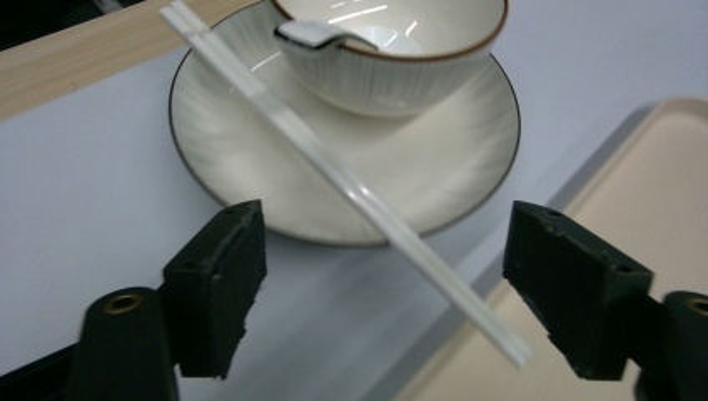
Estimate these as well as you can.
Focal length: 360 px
Report the depth value at the point at [114, 169]. Measure in cm. 19.5 cm, roughly.
how far away is the point at [299, 370] from the camera in this shot
Measure in cm. Estimated at 15.5 cm.
What distance separates the point at [106, 102] from the camera in cm? Roughly 21.7 cm.
